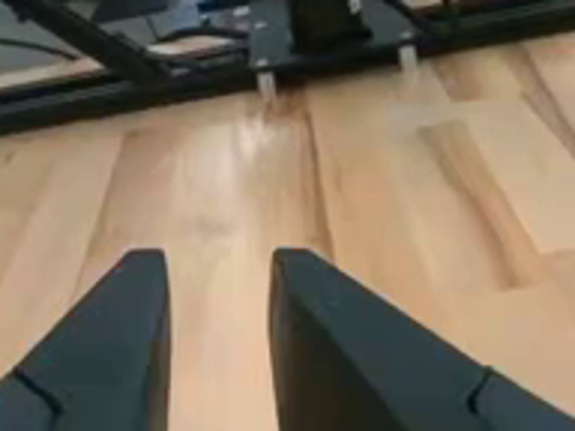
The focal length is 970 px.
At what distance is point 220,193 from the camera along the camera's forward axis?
60.0cm

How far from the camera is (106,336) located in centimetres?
8.2

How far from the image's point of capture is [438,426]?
7.2 cm

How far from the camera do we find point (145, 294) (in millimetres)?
92

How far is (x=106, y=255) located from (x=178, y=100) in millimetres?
247

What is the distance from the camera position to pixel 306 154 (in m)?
0.630

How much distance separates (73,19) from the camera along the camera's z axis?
2.406 ft

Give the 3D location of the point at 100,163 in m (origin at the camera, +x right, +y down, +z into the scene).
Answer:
(-0.134, -0.037, 0.678)

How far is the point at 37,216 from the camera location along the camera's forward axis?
2.020 ft

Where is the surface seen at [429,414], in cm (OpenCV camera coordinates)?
(1.0, 1.4, 7.4)

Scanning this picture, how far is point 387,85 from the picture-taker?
2.360ft

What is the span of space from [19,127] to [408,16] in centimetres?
32.3

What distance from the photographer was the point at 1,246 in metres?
0.581

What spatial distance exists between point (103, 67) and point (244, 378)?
1.534 ft

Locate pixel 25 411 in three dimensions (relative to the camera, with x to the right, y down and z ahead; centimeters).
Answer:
(-1.9, 1.4, 6.9)

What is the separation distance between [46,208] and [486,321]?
310mm

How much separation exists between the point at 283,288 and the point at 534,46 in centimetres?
67.6

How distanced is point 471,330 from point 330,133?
0.825 ft
